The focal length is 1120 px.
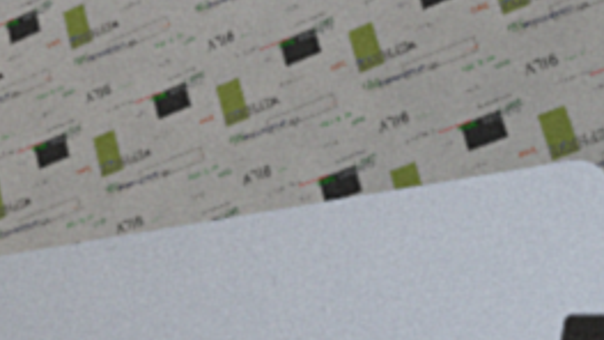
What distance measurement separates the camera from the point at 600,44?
107.5 centimetres

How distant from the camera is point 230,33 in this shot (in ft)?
4.04

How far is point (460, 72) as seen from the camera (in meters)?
1.12

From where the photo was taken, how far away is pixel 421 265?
459 millimetres

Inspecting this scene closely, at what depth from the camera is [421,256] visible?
18.12 inches

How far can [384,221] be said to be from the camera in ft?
1.54

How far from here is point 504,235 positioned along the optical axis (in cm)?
44.9
